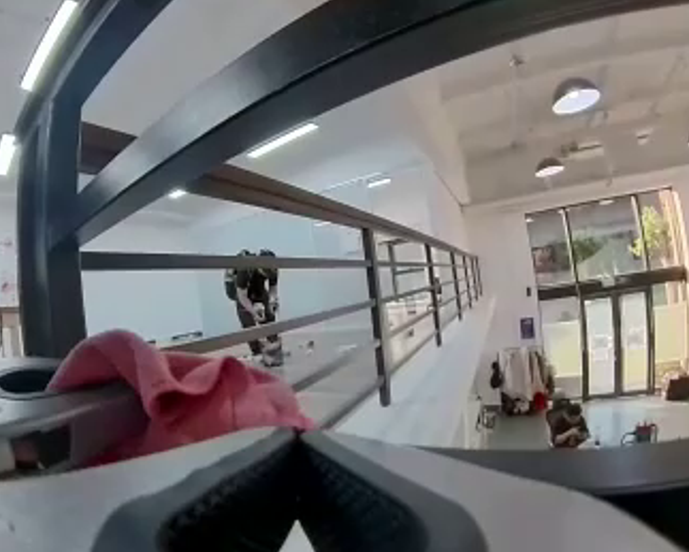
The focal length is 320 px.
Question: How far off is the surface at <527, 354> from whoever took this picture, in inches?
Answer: 239.9

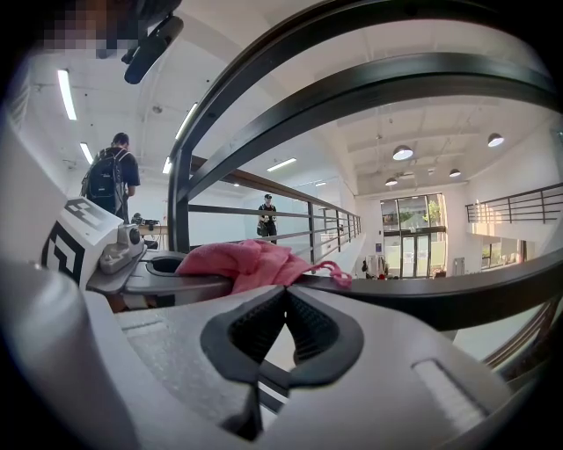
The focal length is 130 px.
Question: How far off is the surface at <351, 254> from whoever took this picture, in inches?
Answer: 98.7

